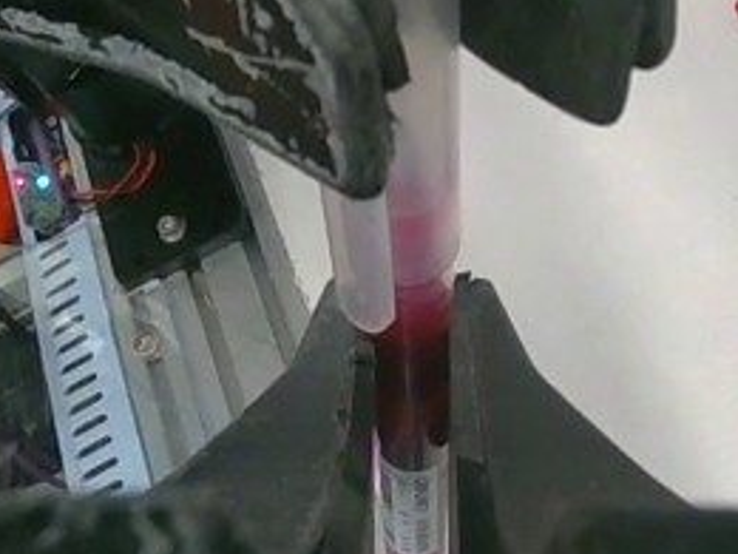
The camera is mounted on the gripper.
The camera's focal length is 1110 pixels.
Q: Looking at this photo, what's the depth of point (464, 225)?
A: approx. 0.486 metres
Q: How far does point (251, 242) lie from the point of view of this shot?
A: approx. 0.523 metres
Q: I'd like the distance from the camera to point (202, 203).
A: approx. 0.533 metres
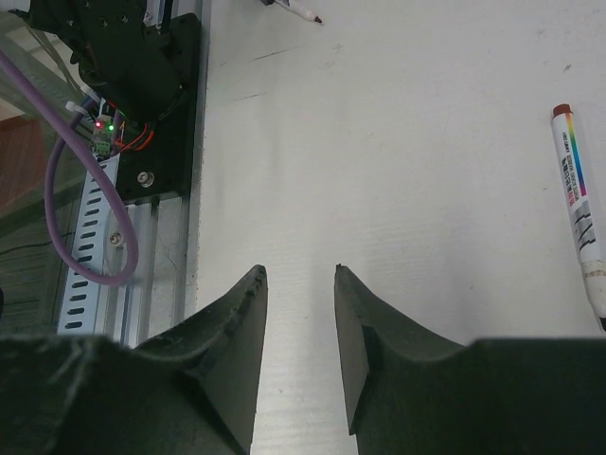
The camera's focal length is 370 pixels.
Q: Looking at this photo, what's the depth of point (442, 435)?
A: approx. 0.044 metres
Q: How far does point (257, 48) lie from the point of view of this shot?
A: approx. 0.331 metres
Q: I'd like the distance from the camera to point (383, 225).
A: approx. 0.243 metres
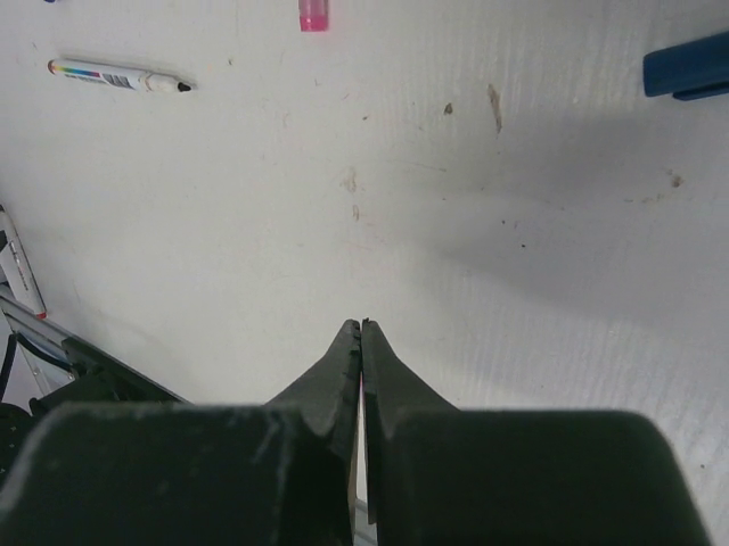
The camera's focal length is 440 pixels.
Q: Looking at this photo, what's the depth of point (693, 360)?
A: approx. 0.138 metres
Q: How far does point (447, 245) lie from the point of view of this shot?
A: approx. 0.173 metres
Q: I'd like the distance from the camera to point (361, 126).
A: approx. 0.175 metres
